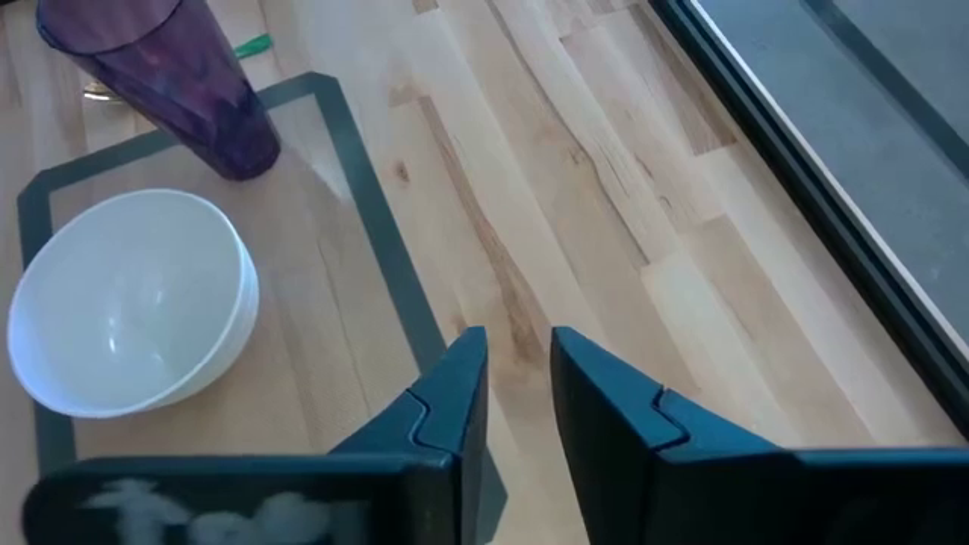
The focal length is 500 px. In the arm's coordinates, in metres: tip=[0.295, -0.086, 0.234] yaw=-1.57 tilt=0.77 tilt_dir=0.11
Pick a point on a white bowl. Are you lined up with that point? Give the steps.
White bowl: at (137, 305)
Spot straight below the gripper: (535, 438)
Offset right in the image ≈ -0.285 m
Offset up in the image ≈ 0.090 m
Image right, in the arm's axes = (cos(yaw), sin(yaw)) = (cos(-1.57), sin(-1.57)) = (0.001, -1.000)
Image up, in the arm's axes = (-sin(yaw), cos(yaw)) = (1.000, 0.001)
Move = offset right × image right + offset up × image up = -0.285 × (0.001, -1.000) + 0.090 × (1.000, 0.001) = (0.090, 0.285) m
Target = tip + move = (0.295, -0.086) + (0.090, 0.285) = (0.385, 0.199) m
Length of the move = √(0.090² + 0.285²) = 0.299 m
Lined up (within 0.02 m)? 0.299 ≥ 0.02, so no
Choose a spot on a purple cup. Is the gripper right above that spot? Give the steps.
Purple cup: at (149, 44)
Spot straight below the gripper: (535, 438)
Offset right in the image ≈ -0.209 m
Offset up in the image ≈ 0.201 m
Image right, in the arm's axes = (cos(yaw), sin(yaw)) = (cos(-1.57), sin(-1.57)) = (0.001, -1.000)
Image up, in the arm's axes = (-sin(yaw), cos(yaw)) = (1.000, 0.001)
Move = offset right × image right + offset up × image up = -0.209 × (0.001, -1.000) + 0.201 × (1.000, 0.001) = (0.201, 0.209) m
Target = tip + move = (0.295, -0.086) + (0.201, 0.209) = (0.496, 0.123) m
Length of the move = √(0.201² + 0.209²) = 0.290 m
Lined up (within 0.02 m)? 0.290 ≥ 0.02, so no
